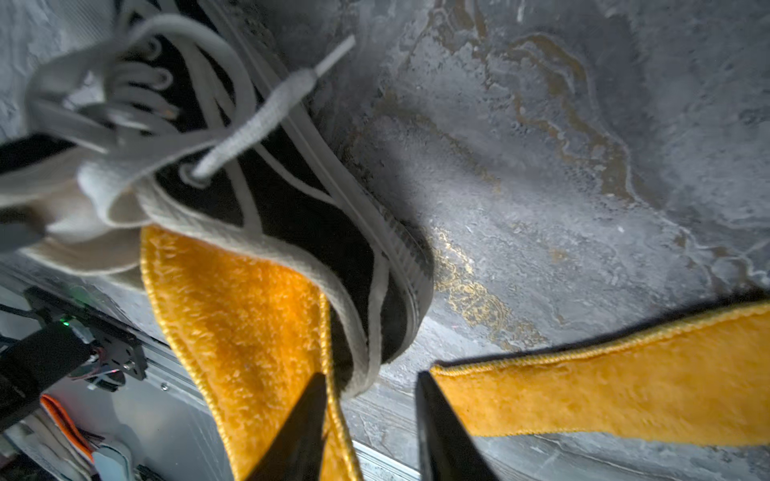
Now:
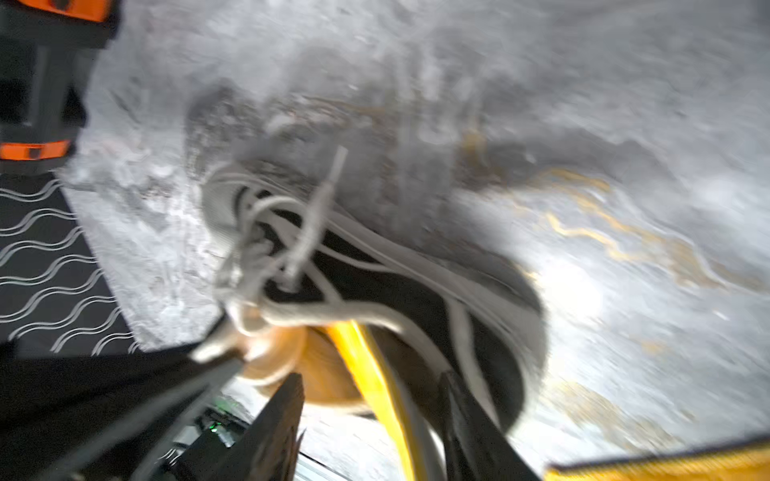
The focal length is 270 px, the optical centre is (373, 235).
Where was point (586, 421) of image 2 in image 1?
[479, 323]
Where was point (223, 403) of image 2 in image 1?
[82, 295]
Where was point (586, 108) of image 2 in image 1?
out of view
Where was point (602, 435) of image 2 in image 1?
[488, 335]
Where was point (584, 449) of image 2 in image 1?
[469, 347]
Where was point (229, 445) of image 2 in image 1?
[86, 341]
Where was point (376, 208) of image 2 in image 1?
[321, 43]
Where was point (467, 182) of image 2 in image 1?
[441, 30]
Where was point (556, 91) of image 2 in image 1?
out of view
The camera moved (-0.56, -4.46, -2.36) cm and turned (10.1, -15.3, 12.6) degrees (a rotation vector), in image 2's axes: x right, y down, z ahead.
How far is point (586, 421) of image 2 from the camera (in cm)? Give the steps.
Same point in image 1: (479, 323)
Lens distortion: small, but non-square pixels can throw off triangulation
Estimated depth ≈ 15.9 cm
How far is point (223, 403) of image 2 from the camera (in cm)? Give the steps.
Same point in image 1: (82, 295)
Lens distortion: small, but non-square pixels can throw off triangulation
Estimated depth ≈ 41.2 cm
